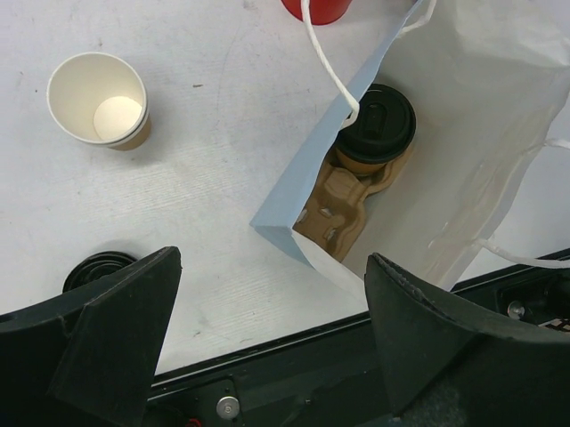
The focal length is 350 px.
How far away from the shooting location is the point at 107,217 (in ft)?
1.396

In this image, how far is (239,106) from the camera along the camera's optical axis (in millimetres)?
458

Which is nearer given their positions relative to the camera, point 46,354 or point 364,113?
point 46,354

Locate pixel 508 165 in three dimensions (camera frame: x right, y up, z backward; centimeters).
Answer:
(15.7, 3.7, -24.1)

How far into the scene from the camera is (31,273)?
408mm

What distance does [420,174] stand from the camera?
1.226 ft

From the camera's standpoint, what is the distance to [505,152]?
25.4 centimetres

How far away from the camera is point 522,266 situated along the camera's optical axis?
53.9 centimetres

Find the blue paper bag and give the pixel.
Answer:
[298,191]

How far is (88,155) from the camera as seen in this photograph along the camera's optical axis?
0.422 metres

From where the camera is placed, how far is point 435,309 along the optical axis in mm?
84

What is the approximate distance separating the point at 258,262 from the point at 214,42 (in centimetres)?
29.3

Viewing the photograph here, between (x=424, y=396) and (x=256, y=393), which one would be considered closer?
(x=424, y=396)

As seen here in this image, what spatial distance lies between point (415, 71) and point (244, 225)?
264 mm

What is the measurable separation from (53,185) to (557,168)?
72.6cm

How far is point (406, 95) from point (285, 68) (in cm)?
17.3

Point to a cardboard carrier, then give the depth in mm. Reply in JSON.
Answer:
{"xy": [334, 205], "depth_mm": 439}

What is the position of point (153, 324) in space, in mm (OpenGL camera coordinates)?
(-45, -37, -121)

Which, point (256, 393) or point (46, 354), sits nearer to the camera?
point (46, 354)
